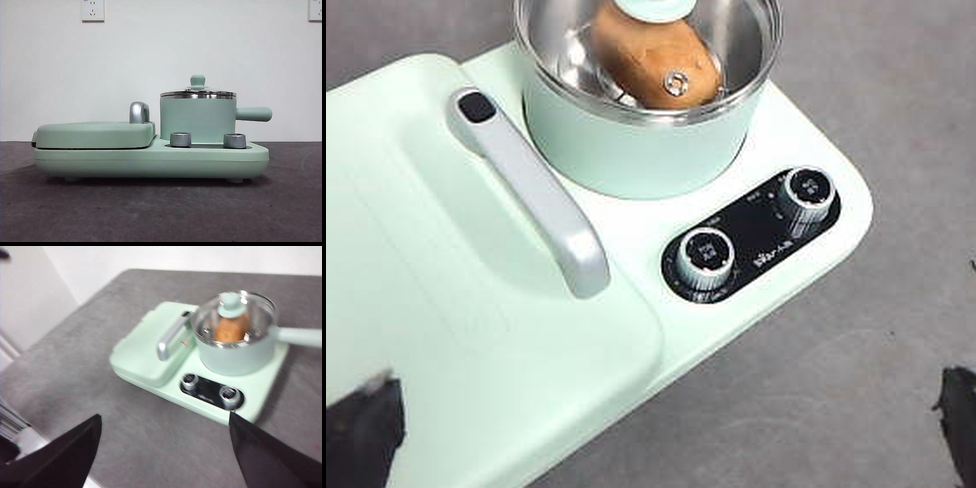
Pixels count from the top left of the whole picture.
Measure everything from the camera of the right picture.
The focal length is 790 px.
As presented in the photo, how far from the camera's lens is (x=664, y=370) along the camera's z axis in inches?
17.70

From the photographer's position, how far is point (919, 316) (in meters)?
0.546

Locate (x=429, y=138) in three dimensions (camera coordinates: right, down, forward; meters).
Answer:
(-0.131, -0.063, 0.470)

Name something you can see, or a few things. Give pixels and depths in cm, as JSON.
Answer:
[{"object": "brown-orange potato", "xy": [658, 56], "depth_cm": 44.9}]

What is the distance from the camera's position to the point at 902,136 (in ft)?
2.034

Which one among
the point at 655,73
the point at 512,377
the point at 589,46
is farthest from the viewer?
the point at 589,46

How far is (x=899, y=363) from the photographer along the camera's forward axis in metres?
0.528

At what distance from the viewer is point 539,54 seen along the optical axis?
1.516ft

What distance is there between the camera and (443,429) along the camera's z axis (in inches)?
15.51

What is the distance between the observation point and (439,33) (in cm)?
62.4

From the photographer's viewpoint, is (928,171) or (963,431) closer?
(963,431)

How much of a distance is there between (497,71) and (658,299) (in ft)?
0.641

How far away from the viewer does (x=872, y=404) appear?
1.681ft

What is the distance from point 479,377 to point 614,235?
0.415 feet

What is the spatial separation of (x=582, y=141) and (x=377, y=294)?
0.456 feet

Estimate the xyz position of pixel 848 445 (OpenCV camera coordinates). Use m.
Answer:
(0.124, 0.126, 0.498)

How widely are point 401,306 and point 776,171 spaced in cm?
25.1

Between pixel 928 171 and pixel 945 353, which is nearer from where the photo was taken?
pixel 945 353
